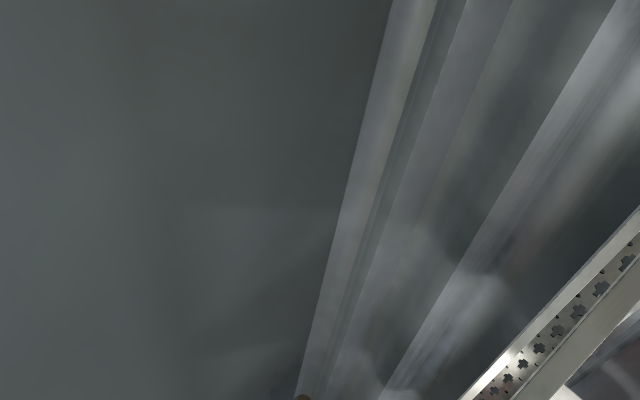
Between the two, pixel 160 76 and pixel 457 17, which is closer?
pixel 160 76

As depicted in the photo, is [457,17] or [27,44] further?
[457,17]

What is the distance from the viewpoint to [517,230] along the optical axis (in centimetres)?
76.2

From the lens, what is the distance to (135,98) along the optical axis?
0.467m

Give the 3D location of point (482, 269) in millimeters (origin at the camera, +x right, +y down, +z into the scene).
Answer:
(265, 114, 832)

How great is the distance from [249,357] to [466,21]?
0.873 meters

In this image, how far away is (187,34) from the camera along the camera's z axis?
0.466 metres

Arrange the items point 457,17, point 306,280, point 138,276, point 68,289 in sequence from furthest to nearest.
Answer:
point 306,280 > point 138,276 > point 457,17 > point 68,289

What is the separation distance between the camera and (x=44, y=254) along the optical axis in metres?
0.504

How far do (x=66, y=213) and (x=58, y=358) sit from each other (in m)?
0.241

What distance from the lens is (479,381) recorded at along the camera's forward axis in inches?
28.32

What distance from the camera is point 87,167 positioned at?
0.476 metres

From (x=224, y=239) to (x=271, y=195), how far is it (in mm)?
96

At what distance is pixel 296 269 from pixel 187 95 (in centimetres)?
58.9

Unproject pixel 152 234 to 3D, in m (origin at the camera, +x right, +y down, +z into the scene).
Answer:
(-0.202, 0.042, 0.613)

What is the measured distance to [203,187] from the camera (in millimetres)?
630

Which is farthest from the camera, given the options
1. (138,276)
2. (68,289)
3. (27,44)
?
(138,276)

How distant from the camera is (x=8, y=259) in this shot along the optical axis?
47.4 centimetres

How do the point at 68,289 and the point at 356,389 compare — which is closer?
the point at 68,289

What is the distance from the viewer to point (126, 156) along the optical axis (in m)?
0.503

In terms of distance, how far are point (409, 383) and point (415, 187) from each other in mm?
594

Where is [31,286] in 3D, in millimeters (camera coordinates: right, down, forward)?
(-294, 88, 518)

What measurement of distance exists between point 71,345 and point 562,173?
66.3 cm
